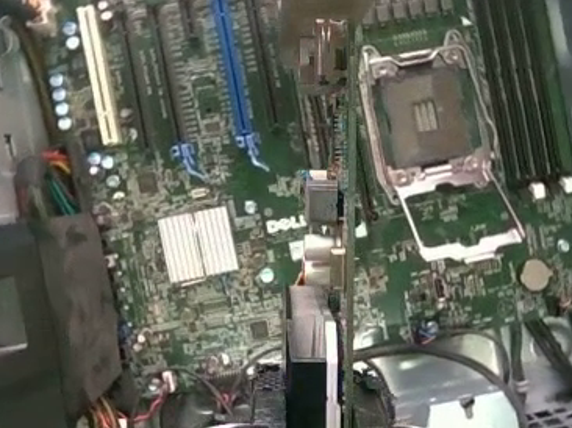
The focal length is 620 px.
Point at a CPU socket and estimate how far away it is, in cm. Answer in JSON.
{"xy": [432, 131], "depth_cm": 39.4}
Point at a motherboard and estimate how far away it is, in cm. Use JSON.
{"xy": [196, 130], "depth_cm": 39.1}
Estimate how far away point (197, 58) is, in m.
0.391
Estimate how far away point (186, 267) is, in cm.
38.5
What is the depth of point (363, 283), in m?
0.397
